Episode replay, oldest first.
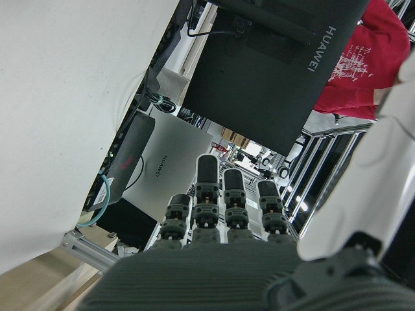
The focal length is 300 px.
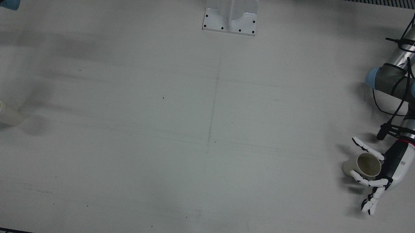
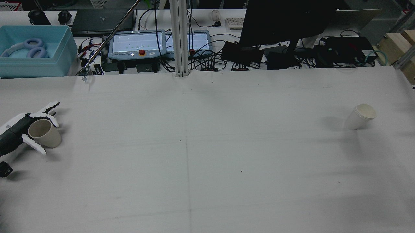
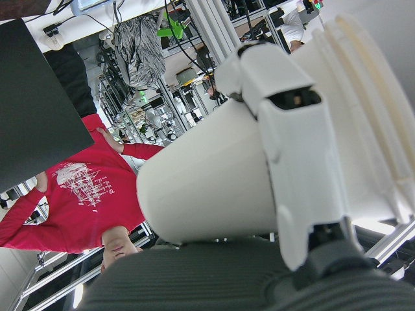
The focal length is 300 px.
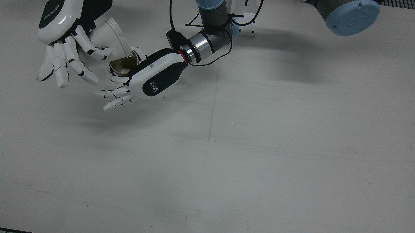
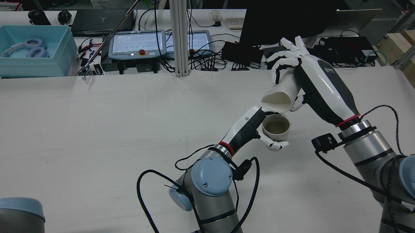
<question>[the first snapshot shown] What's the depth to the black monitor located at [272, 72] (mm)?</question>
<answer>717</answer>
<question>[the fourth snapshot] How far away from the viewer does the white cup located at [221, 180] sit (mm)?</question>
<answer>105</answer>
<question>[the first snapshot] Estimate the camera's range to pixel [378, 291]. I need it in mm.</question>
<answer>66</answer>
